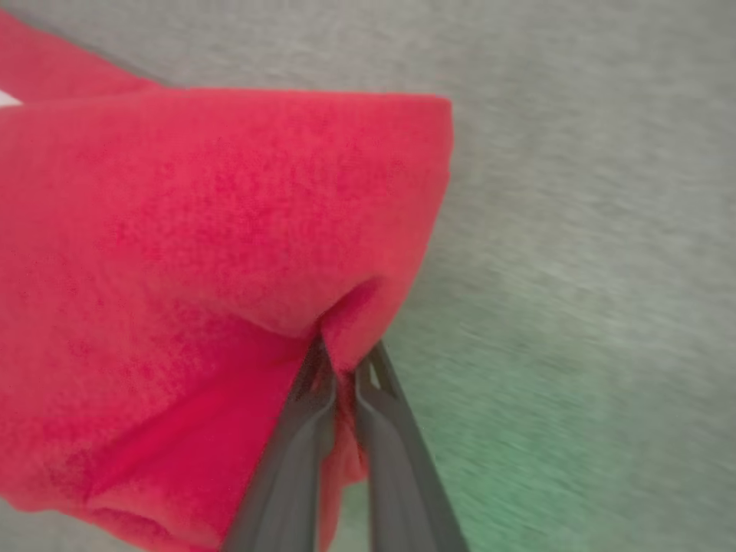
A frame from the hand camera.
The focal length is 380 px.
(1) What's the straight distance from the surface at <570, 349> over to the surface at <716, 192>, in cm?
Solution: 6.6 cm
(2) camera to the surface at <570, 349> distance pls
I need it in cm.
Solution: 11.4 cm
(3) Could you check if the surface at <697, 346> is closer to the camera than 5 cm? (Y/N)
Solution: N
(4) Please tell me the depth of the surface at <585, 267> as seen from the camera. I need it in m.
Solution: 0.116 m
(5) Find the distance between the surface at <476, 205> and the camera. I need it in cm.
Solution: 11.8 cm
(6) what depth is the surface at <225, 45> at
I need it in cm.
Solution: 12.6 cm
